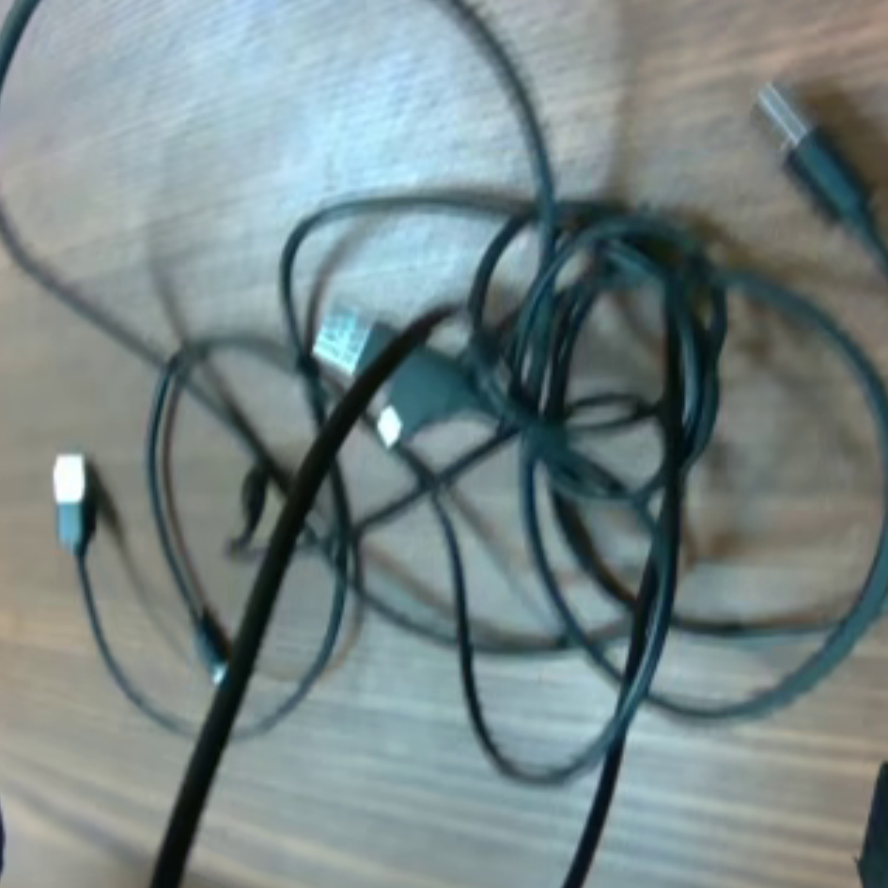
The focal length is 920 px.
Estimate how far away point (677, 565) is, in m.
0.224
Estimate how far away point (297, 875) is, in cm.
35.8
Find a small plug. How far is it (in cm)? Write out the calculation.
Position in the image: (77, 503)
Edges: (76, 455), (76, 553)
Size in pixels = 553 - 455 = 98 px
Actual size ~ 3.8 cm
Depth = focal length * actual size / size in pixels = 920 * 3.8 / 98 = 35.7 cm
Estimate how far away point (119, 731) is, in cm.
39.3
